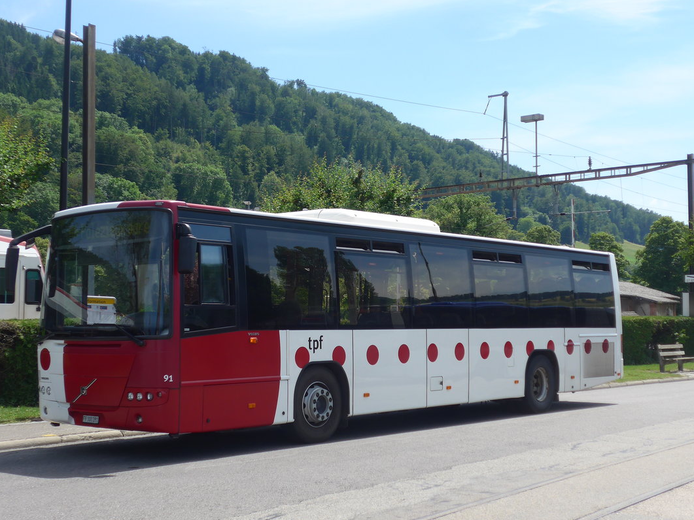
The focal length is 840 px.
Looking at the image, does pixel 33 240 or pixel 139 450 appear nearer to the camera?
pixel 139 450

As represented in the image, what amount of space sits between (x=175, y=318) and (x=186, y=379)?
0.74 m

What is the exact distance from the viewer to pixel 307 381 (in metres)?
11.6

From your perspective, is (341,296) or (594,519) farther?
(341,296)

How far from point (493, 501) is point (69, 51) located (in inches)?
498

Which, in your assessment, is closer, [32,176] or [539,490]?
[539,490]

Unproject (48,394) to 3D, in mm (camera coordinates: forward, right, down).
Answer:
(10648, -3821, 1726)

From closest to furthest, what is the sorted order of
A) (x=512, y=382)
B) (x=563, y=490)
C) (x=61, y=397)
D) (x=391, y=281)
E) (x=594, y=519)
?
(x=594, y=519), (x=563, y=490), (x=61, y=397), (x=391, y=281), (x=512, y=382)

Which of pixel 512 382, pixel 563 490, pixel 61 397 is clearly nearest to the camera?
pixel 563 490

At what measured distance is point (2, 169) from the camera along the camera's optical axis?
14598 mm

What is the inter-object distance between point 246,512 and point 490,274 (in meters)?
8.88

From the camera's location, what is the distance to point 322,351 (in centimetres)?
1177

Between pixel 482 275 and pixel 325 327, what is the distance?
412cm

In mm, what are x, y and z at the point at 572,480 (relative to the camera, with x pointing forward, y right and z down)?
(8705, 2350, 2306)

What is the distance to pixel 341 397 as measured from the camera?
12155mm

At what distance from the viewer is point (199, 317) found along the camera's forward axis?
10.2 metres

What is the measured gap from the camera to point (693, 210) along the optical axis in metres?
40.6

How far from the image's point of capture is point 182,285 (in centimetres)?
1001

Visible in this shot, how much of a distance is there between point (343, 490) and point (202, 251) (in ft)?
12.2

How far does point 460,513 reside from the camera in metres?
7.11

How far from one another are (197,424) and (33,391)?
19.8 feet

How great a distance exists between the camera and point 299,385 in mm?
11423

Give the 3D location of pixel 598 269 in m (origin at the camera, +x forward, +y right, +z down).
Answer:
(18.25, 5.50, 0.21)
